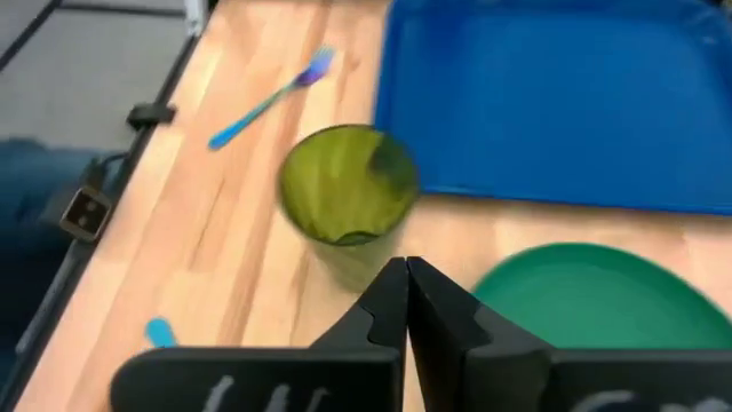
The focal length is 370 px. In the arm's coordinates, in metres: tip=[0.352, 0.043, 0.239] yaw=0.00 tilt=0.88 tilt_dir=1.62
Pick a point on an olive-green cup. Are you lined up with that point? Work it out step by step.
Olive-green cup: at (349, 181)
Going straight down, the gripper lands at: (395, 370)
Error right in the picture ≈ -0.031 m
Error up in the picture ≈ 0.117 m
Picture right, in the arm's axes = (cos(yaw), sin(yaw)) = (cos(0.00), sin(0.00)) = (1.000, 0.000)
Picture up, in the arm's axes = (-sin(yaw), cos(yaw)) = (0.000, 1.000)
Move = error right * picture right + error up * picture up = -0.031 * (1.000, 0.000) + 0.117 * (0.000, 1.000) = (-0.031, 0.117) m
Goal = tip + move = (0.352, 0.043) + (-0.031, 0.117) = (0.321, 0.160) m
Length of the move = sqrt((-0.031)^2 + 0.117^2) = 0.121 m
Lined up (within 0.02 m)? 0.121 >= 0.02, so no
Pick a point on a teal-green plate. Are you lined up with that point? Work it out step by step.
Teal-green plate: at (580, 292)
Going straight down, the gripper lands at: (395, 370)
Error right in the picture ≈ 0.170 m
Error up in the picture ≈ 0.064 m
Picture right, in the arm's axes = (cos(yaw), sin(yaw)) = (cos(0.00), sin(0.00)) = (1.000, 0.000)
Picture up, in the arm's axes = (-sin(yaw), cos(yaw)) = (0.000, 1.000)
Move = error right * picture right + error up * picture up = 0.170 * (1.000, 0.000) + 0.064 * (0.000, 1.000) = (0.170, 0.064) m
Goal = tip + move = (0.352, 0.043) + (0.170, 0.064) = (0.522, 0.107) m
Length of the move = sqrt(0.170^2 + 0.064^2) = 0.182 m
Lined up (within 0.02 m)? 0.182 >= 0.02, so no
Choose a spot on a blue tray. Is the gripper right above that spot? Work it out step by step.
Blue tray: at (555, 102)
Going straight down, the gripper lands at: (395, 370)
Error right in the picture ≈ 0.203 m
Error up in the picture ≈ 0.296 m
Picture right, in the arm's axes = (cos(yaw), sin(yaw)) = (cos(0.00), sin(0.00)) = (1.000, 0.000)
Picture up, in the arm's axes = (-sin(yaw), cos(yaw)) = (0.000, 1.000)
Move = error right * picture right + error up * picture up = 0.203 * (1.000, 0.000) + 0.296 * (0.000, 1.000) = (0.203, 0.296) m
Goal = tip + move = (0.352, 0.043) + (0.203, 0.296) = (0.555, 0.339) m
Length of the move = sqrt(0.203^2 + 0.296^2) = 0.359 m
Lined up (within 0.02 m)? 0.359 >= 0.02, so no
